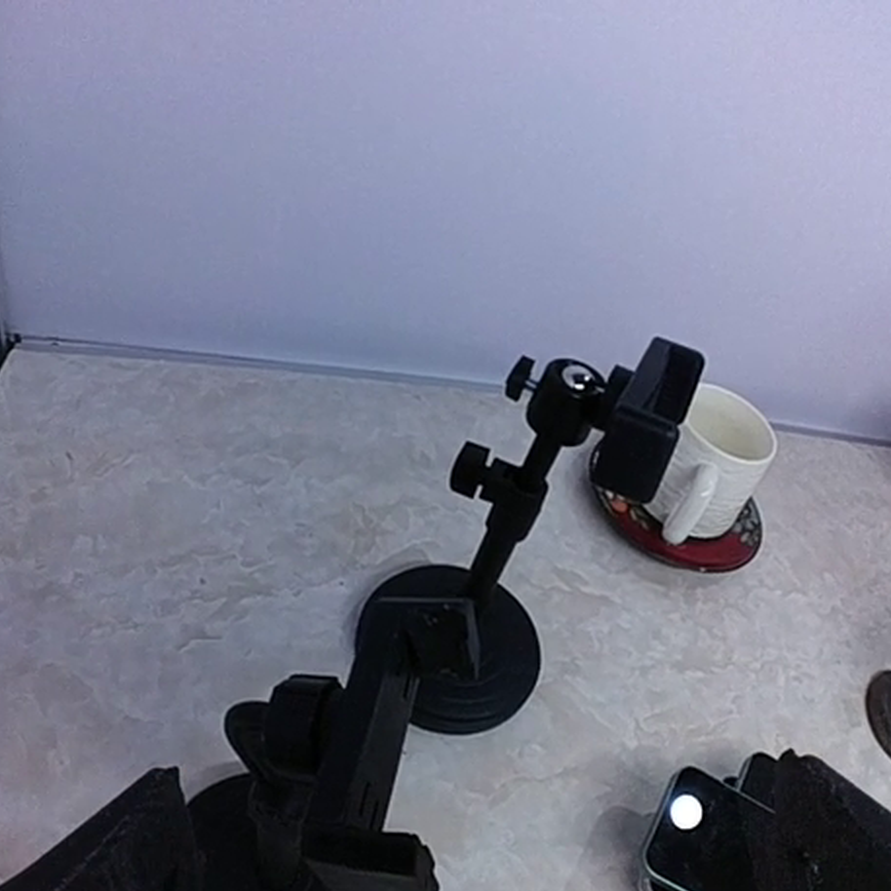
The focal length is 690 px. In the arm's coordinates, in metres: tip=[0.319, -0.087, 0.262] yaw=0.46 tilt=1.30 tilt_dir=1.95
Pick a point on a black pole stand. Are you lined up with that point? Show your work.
Black pole stand: pixel (638, 408)
Where the gripper would land if lowered vertically: (431, 862)
Offset right in the picture ≈ 0.067 m
Offset up in the picture ≈ 0.152 m
Picture right, in the arm's axes = (cos(yaw), sin(yaw)) = (cos(0.46), sin(0.46)) = (0.896, 0.444)
Picture up, in the arm's axes = (-sin(yaw), cos(yaw)) = (-0.444, 0.896)
Move = offset right × picture right + offset up × picture up = 0.067 × (0.896, 0.444) + 0.152 × (-0.444, 0.896) = (-0.007, 0.166) m
Target = tip + move = (0.319, -0.087) + (-0.007, 0.166) = (0.312, 0.079) m
Length of the move = √((-0.007)² + 0.166²) = 0.166 m
Lined up (within 0.02 m)? 0.166 ≥ 0.02, so no
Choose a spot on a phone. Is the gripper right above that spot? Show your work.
Phone: pixel (698, 862)
Where the gripper would land if lowered vertically: (431, 862)
Offset right in the picture ≈ 0.180 m
Offset up in the picture ≈ 0.049 m
Picture right, in the arm's axes = (cos(yaw), sin(yaw)) = (cos(0.46), sin(0.46)) = (0.896, 0.444)
Picture up, in the arm's axes = (-sin(yaw), cos(yaw)) = (-0.444, 0.896)
Move = offset right × picture right + offset up × picture up = 0.180 × (0.896, 0.444) + 0.049 × (-0.444, 0.896) = (0.140, 0.124) m
Target = tip + move = (0.319, -0.087) + (0.140, 0.124) = (0.459, 0.037) m
Length of the move = √(0.140² + 0.124²) = 0.187 m
Lined up (within 0.02 m)? 0.187 ≥ 0.02, so no
